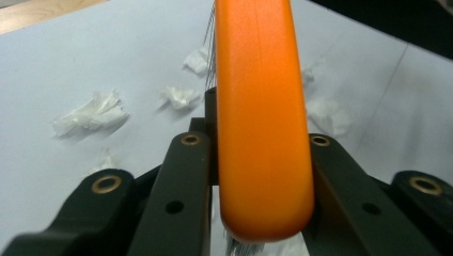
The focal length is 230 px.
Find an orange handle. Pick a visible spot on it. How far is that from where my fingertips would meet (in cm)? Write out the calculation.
Where the fingertips would meet: pixel (236, 118), depth: about 10.8 cm
Orange handle: pixel (262, 132), depth: about 7.2 cm
Ahead = object depth - fingertip depth = 7.2 - 10.8 = -3.6 cm
Right of the fingertips: about 0.6 cm
Down from the fingertips: about 0.6 cm
Total distance = sqrt(ahead^2 + right^2 + down^2) = sqrt((-3.6)^2 + 0.6^2 + 0.6^2) = 3.7 cm
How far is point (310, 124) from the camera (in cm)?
24.9
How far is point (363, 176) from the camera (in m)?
0.066
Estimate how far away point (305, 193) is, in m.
0.067
